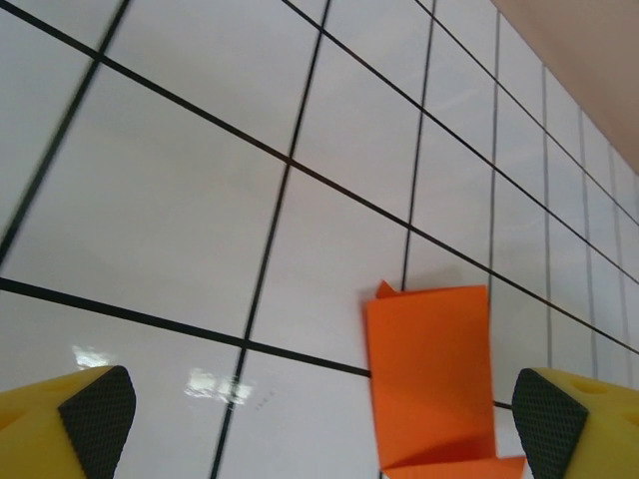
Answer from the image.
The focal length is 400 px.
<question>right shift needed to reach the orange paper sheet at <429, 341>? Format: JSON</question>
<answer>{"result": true}</answer>
